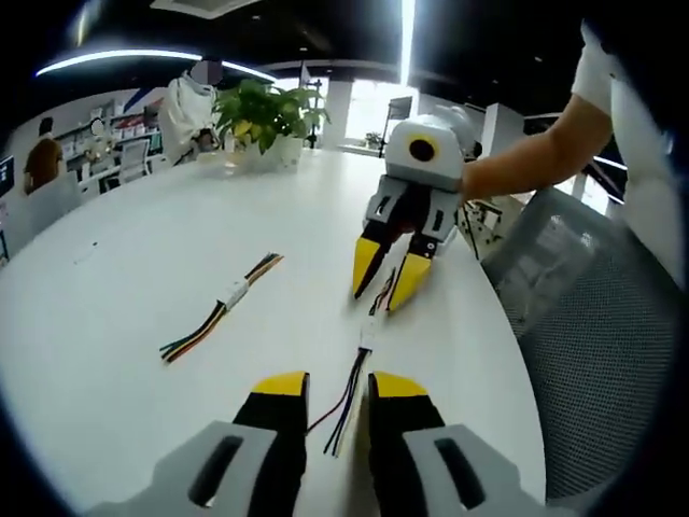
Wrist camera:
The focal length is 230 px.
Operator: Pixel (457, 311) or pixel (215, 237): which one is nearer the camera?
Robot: pixel (457, 311)
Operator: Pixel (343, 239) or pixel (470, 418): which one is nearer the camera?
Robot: pixel (470, 418)
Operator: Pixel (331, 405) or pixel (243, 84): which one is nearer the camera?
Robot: pixel (331, 405)
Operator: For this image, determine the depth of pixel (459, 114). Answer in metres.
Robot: 0.166 m
